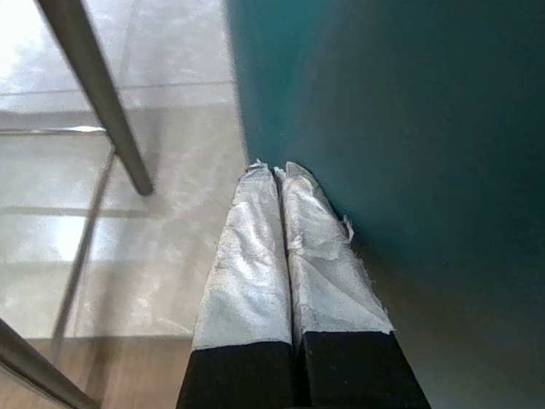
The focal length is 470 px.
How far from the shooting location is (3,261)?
87.3cm

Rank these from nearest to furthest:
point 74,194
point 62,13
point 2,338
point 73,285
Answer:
point 2,338
point 62,13
point 73,285
point 74,194

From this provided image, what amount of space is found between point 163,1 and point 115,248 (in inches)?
31.78

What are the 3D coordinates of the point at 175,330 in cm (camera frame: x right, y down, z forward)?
(-16.8, 21.8, 80.9)

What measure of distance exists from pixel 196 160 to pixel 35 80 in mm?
514

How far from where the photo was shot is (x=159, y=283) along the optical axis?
0.856 m

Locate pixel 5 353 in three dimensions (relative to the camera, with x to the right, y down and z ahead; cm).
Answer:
(-27.6, 15.4, 46.9)

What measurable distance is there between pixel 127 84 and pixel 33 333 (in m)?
0.628

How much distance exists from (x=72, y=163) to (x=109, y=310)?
364mm

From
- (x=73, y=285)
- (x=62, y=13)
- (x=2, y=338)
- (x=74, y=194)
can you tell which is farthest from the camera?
(x=74, y=194)

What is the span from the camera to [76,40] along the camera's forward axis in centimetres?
62.1

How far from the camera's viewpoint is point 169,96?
3.703 feet

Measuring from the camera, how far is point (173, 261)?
2.894 feet

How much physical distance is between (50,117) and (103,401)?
68.0cm

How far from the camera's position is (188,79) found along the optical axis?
116.3cm

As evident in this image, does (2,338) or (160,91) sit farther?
(160,91)

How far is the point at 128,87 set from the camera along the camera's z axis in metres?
1.143

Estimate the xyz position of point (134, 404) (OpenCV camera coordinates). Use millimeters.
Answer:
(-220, 320, 741)

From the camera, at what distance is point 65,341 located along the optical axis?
794 mm

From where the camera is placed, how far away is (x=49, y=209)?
943mm

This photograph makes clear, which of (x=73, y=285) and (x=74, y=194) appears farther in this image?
(x=74, y=194)

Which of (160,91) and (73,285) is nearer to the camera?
(73,285)

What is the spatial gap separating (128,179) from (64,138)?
0.677 ft
